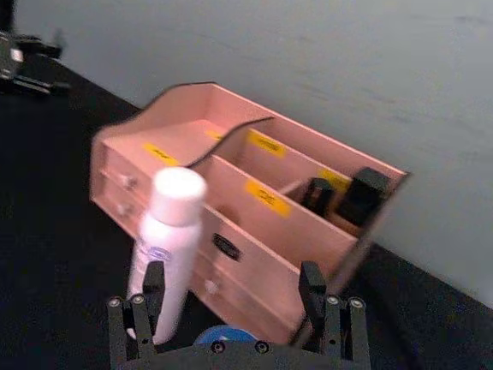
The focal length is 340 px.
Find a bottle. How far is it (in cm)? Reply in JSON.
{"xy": [170, 228], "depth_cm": 21.6}
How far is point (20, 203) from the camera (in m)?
0.374
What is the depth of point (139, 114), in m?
0.400
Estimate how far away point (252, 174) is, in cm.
39.9
